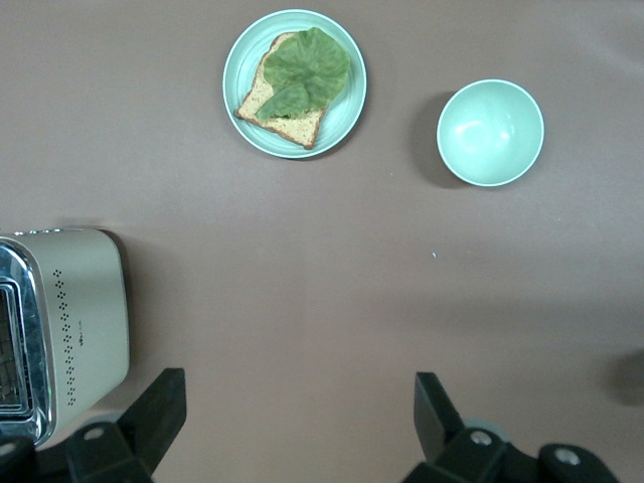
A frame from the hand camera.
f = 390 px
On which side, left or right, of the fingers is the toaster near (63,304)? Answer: Looks like left.
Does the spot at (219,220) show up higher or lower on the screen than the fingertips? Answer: In the photo, the spot at (219,220) appears higher than the fingertips.
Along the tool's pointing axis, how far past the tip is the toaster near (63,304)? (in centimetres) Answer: Still 28.9 cm.
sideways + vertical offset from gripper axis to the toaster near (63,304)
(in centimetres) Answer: The gripper should go 29.8 cm left and 3.2 cm down.
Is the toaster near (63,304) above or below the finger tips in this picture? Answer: In the picture, the toaster near (63,304) is above the finger tips.
